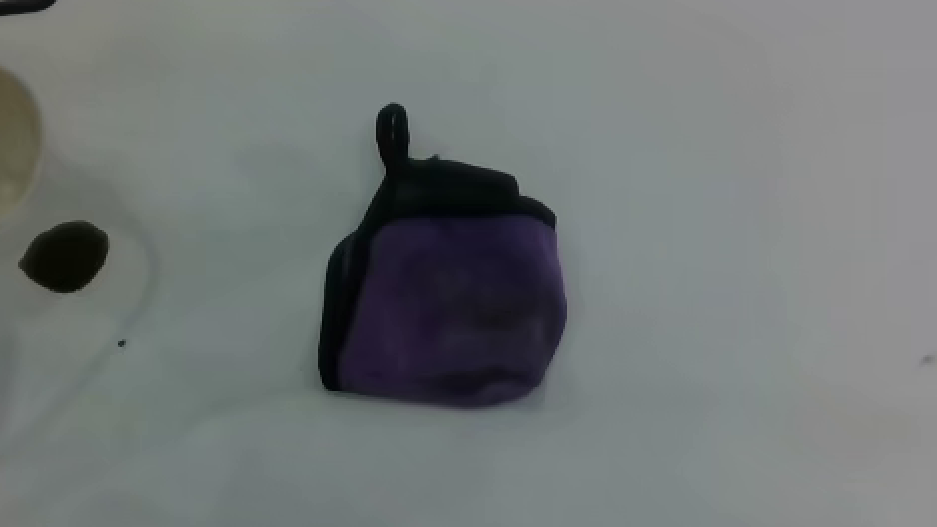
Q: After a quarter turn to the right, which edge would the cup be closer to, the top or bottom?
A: Top.
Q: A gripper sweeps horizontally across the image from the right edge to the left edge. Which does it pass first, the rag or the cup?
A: The rag.
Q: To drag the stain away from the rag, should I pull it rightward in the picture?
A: No.
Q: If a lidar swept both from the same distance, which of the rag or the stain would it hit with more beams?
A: The rag.
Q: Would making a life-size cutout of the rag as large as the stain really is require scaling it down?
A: Yes.
